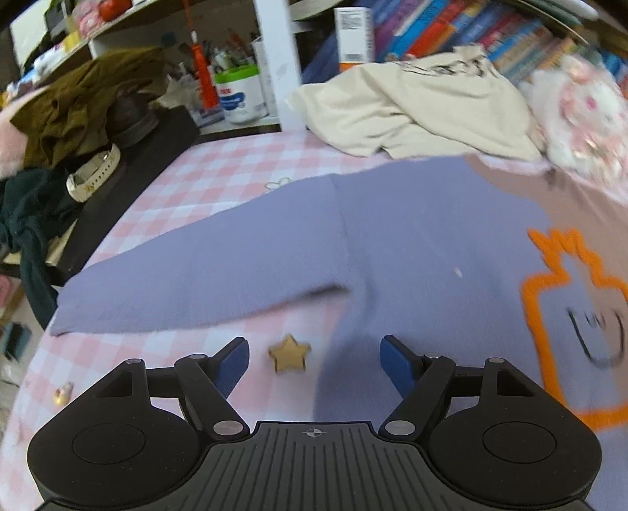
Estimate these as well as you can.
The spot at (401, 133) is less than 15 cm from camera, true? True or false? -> false
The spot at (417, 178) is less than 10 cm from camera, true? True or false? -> false
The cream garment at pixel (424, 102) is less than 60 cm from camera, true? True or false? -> true
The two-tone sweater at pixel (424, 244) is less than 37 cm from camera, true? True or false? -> true
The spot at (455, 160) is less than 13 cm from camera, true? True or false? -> false
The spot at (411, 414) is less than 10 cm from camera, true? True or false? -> true
